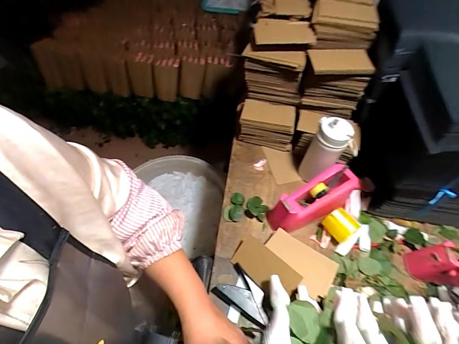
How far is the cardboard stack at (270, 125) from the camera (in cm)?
73.3
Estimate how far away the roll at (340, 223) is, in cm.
58.1
